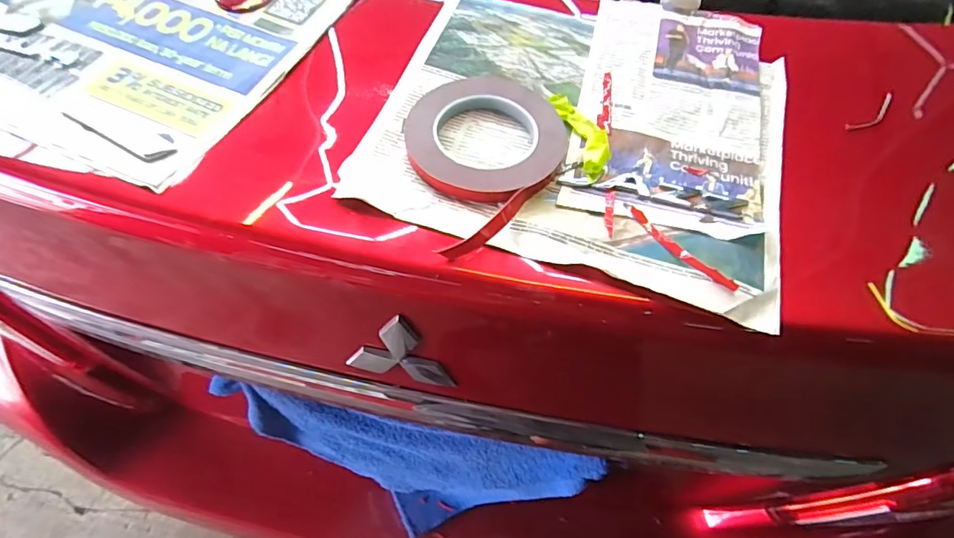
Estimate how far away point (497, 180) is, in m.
0.373
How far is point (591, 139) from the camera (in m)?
0.389
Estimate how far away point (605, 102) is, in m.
0.427
